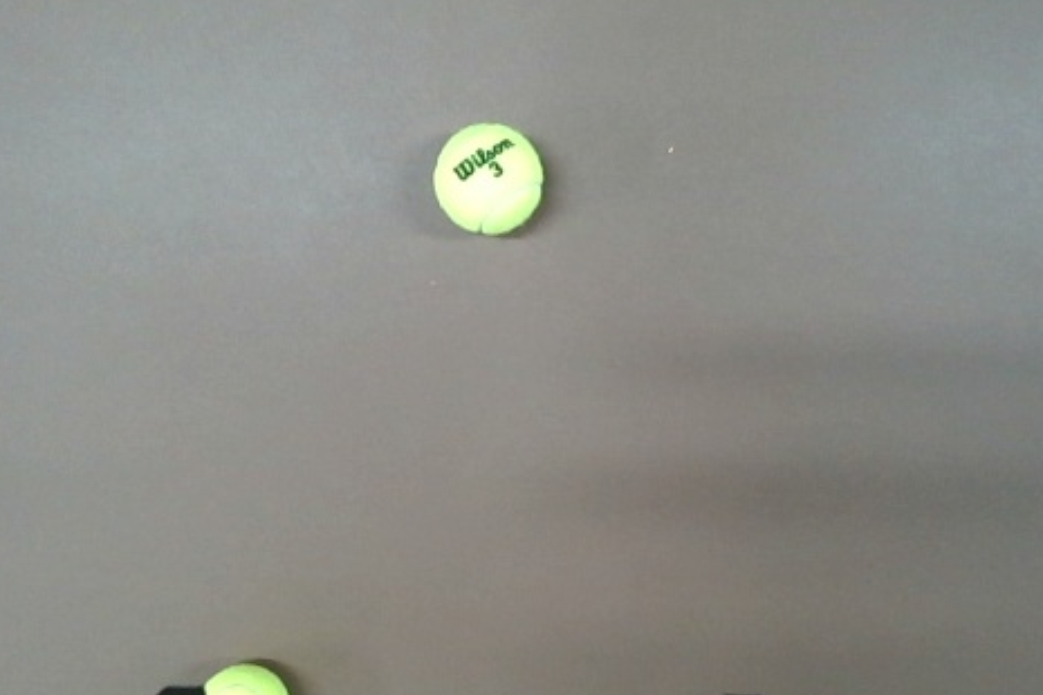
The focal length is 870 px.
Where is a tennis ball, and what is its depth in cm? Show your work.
Pixel: (485, 171)
Opposite edges: (487, 124), (487, 234)
Size in the image = 234 − 124 = 110 px
Real size ≈ 6.6 cm
Distance from the camera = focal length × real size / size in the image = 870 × 6.6 / 110 = 52.2 cm
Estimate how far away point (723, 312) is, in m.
0.601
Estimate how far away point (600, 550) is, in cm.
63.7
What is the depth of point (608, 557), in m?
0.638
